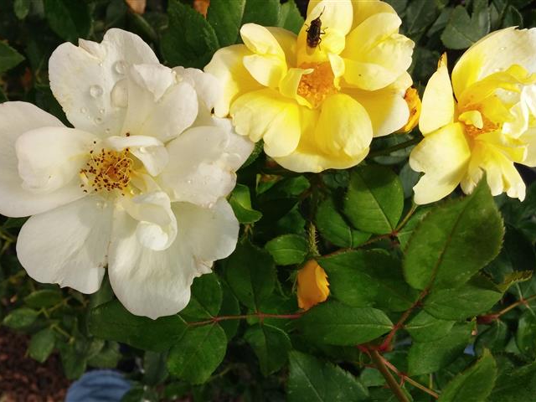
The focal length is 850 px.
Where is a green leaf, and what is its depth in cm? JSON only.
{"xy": [454, 241], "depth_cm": 22.1}
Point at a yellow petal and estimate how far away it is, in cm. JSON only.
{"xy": [496, 55], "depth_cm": 25.5}
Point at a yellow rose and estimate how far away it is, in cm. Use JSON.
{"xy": [493, 116], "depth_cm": 24.6}
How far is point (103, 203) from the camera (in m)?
0.253
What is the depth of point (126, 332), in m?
0.278
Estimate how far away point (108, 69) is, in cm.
24.0
